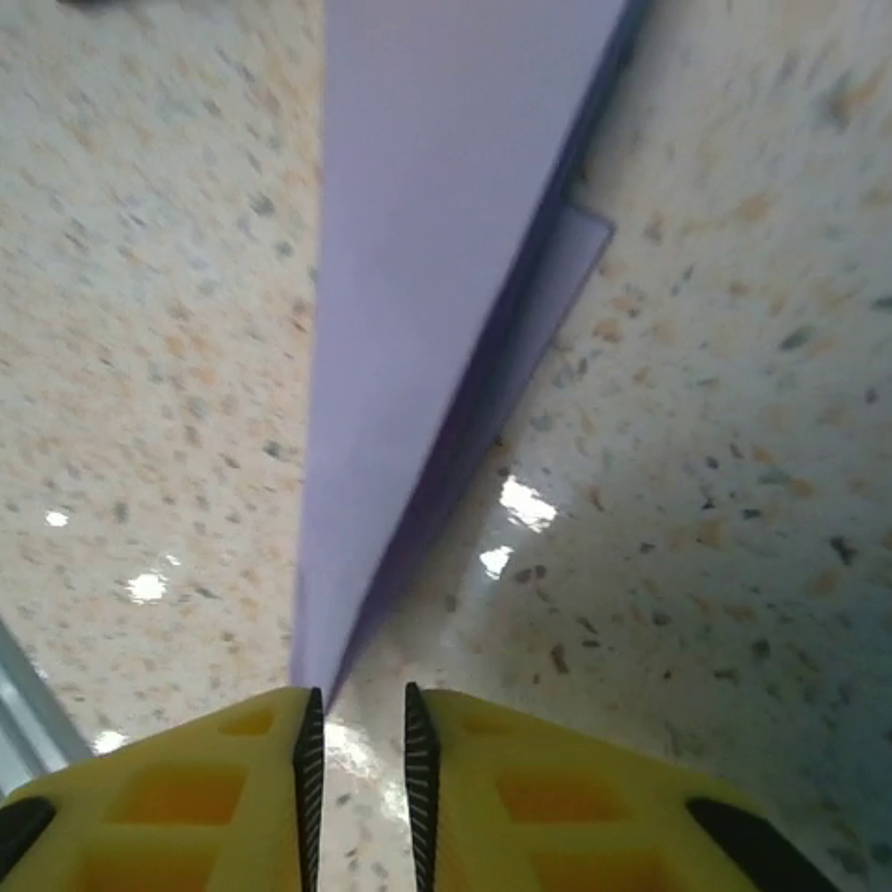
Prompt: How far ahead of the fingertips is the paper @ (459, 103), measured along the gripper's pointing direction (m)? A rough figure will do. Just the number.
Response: 0.04

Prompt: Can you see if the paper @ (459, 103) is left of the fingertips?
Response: no

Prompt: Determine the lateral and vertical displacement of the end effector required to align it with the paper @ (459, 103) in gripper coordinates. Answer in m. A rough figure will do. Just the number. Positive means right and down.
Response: [0.01, -0.07]

